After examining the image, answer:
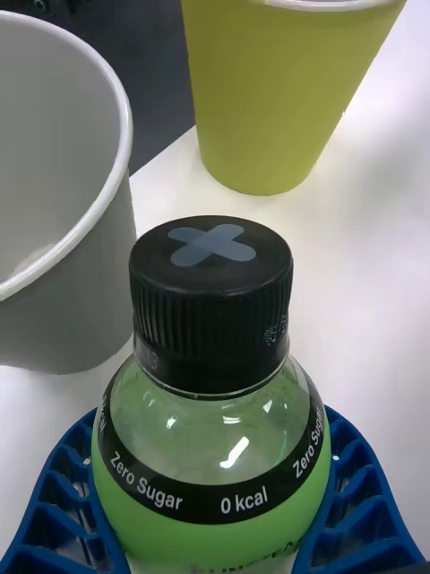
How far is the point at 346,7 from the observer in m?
0.230

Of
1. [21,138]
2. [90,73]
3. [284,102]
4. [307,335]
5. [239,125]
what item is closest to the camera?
[90,73]

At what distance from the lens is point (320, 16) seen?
0.767 ft

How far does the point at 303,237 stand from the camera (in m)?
0.427

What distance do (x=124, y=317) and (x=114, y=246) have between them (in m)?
0.110

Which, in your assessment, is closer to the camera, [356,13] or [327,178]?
[356,13]

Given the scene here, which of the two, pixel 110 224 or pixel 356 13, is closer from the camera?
pixel 110 224

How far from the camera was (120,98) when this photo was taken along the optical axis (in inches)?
7.39

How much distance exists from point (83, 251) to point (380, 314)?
33.4 centimetres

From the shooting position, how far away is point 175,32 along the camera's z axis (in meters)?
1.737

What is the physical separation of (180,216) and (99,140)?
0.589 ft

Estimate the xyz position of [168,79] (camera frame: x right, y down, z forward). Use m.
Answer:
(-0.206, -0.959, 1.602)

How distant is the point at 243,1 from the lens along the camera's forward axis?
23.6cm

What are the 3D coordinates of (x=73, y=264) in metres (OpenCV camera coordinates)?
(-0.069, -0.012, 0.173)

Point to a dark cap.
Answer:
(211, 278)

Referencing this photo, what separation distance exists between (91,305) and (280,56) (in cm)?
23.2

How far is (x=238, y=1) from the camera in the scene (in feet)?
0.778

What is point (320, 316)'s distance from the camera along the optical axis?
386 millimetres
